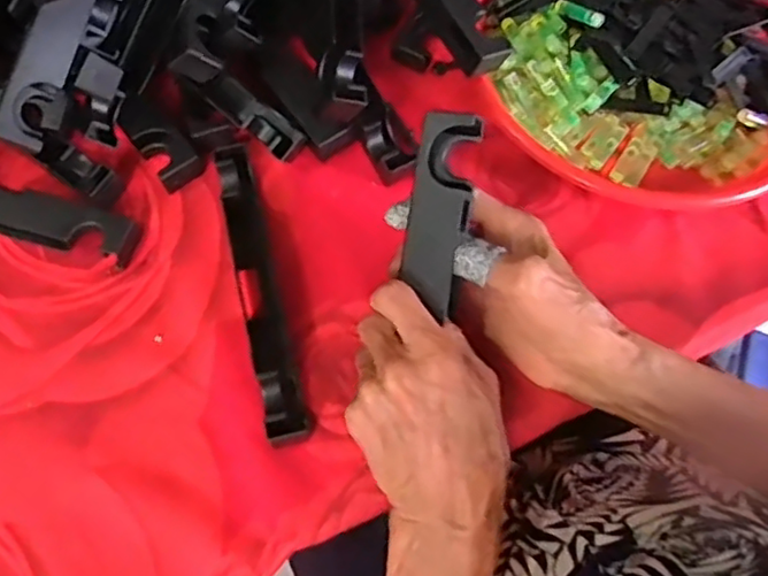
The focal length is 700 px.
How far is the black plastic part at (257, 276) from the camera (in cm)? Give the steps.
Edge pixels: (234, 145), (292, 441)
True size ≈ 18.8 cm
Size in the image = √((292 - 234)² + (441 - 145)²) = 302 px
Distance from the camera = focal length × true size / size in the image = 700 × 18.8 / 302 = 43.6 cm
